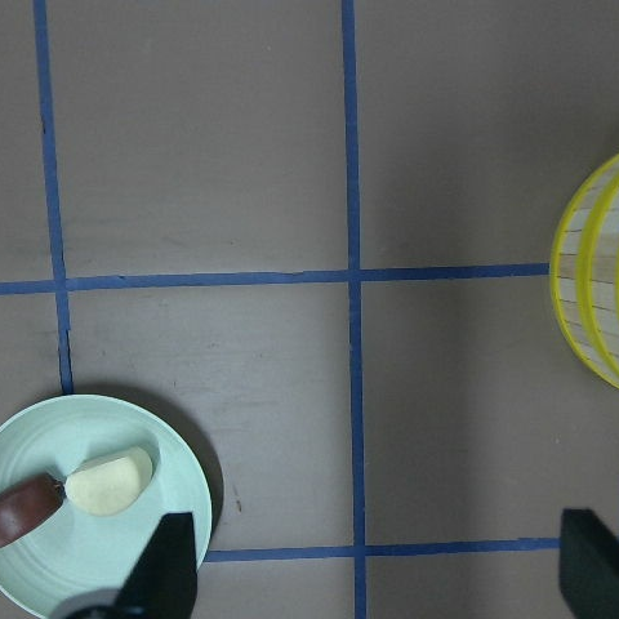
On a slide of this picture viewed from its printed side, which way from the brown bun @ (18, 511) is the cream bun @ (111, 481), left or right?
right
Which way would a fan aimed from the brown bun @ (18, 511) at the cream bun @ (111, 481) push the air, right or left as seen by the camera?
right
